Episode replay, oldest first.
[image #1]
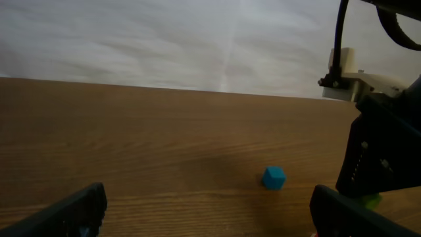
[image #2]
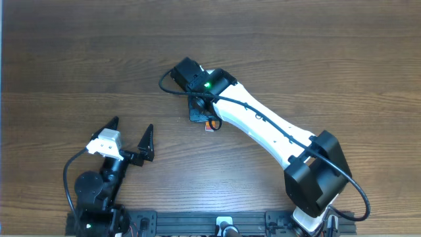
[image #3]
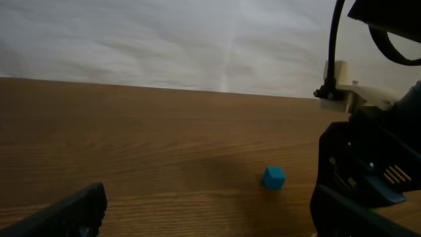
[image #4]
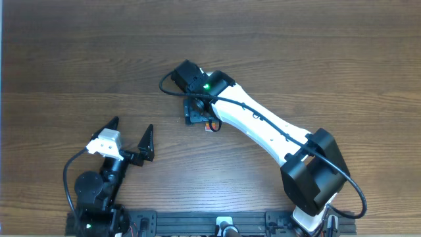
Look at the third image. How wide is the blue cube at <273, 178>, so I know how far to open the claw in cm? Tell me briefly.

The blue cube at <273, 178> has a width of 3.8 centimetres.

